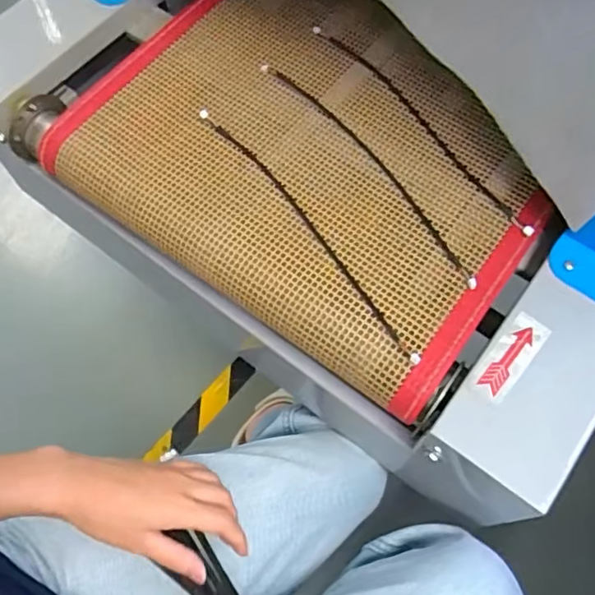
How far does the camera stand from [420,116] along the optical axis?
20.18 inches

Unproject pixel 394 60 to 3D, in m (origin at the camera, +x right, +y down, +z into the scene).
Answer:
(0.090, -0.220, 0.535)

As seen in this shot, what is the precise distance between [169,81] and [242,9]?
4.22 inches

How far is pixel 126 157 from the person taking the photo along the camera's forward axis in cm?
49.5

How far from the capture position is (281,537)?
488 millimetres

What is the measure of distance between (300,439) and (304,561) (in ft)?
0.353

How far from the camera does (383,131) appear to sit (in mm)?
506

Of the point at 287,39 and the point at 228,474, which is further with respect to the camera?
the point at 287,39

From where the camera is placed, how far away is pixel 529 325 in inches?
16.19

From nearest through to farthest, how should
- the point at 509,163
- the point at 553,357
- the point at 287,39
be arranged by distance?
1. the point at 553,357
2. the point at 509,163
3. the point at 287,39

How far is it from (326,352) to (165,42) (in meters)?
0.333

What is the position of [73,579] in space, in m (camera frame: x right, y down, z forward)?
(-0.163, 0.205, 0.418)

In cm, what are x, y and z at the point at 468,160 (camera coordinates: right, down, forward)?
(14.6, -11.7, 49.3)

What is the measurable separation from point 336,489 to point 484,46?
383 mm

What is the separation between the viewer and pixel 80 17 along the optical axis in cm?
57.6

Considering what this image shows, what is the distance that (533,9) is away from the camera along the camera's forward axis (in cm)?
37.2

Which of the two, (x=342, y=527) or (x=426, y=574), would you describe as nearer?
(x=426, y=574)

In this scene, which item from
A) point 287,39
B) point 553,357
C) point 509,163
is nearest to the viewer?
point 553,357

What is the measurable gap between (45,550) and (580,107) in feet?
1.595

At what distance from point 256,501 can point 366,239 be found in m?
0.240

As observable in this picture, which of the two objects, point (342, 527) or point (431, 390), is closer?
point (431, 390)

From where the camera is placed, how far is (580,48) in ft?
1.198

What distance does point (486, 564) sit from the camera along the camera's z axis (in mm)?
436
